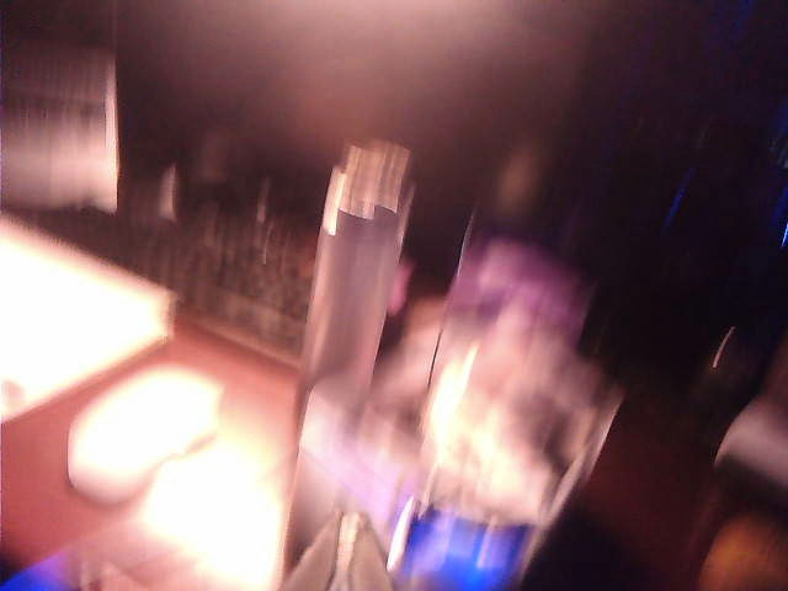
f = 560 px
<question>how far forward along the approach axis is the white mouse relative to the finger tips
Use mm. Digits only.</question>
<answer>269</answer>
<question>From the wrist camera view, is the white mouse on the gripper's left side?</question>
<answer>yes</answer>
